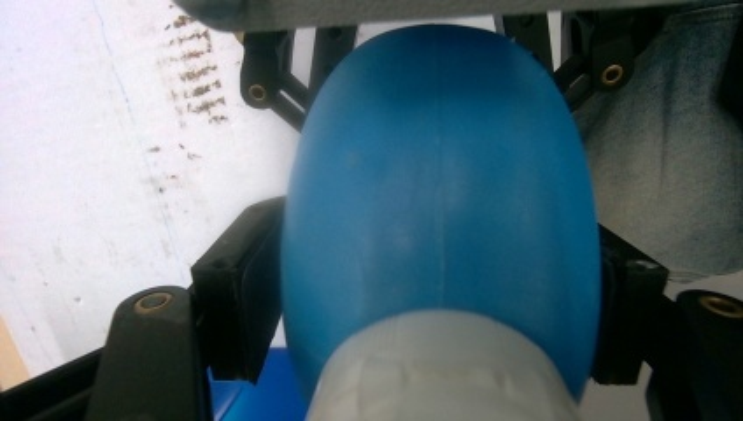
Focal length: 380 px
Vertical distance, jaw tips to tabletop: 15.4 cm
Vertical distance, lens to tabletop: 25.9 cm
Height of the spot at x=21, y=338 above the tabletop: 0.0 cm
